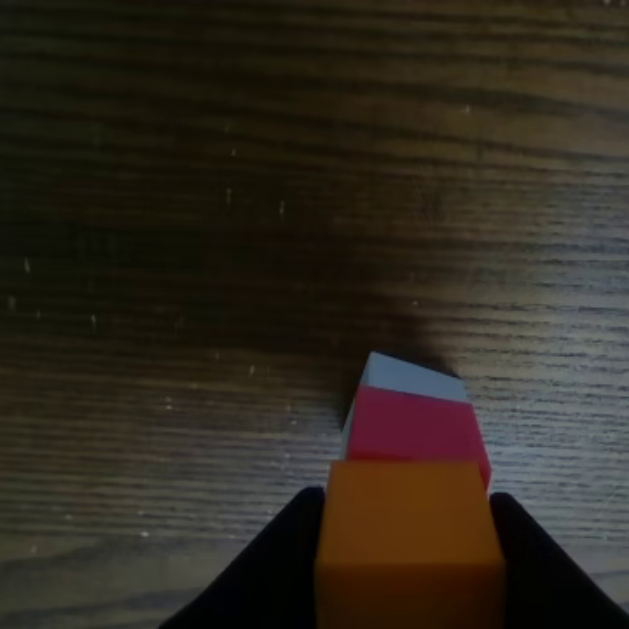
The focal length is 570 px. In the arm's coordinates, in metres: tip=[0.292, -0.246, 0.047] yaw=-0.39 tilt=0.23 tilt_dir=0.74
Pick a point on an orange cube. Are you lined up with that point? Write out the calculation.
Orange cube: pixel (407, 570)
Spot straight below the gripper: (399, 525)
Offset right in the image ≈ 0.000 m
Offset up in the image ≈ 0.007 m (measured parallel to the ground, though from here the point appears below the landing spot)
Image right, in the arm's axes = (cos(yaw), sin(yaw)) = (cos(-0.39), sin(-0.39)) = (0.925, -0.380)
Image up, in the arm's axes = (-sin(yaw), cos(yaw)) = (0.380, 0.925)
Move = offset right * image right + offset up * image up = 0.000 * (0.925, -0.380) + 0.007 * (0.380, 0.925) = (0.003, 0.006) m
Goal = tip + move = (0.292, -0.246) + (0.003, 0.006) = (0.295, -0.240) m
Length of the move = sqrt(0.003^2 + 0.006^2) = 0.007 m
Lined up (within 0.02 m)? 0.007 < 0.02, so yes
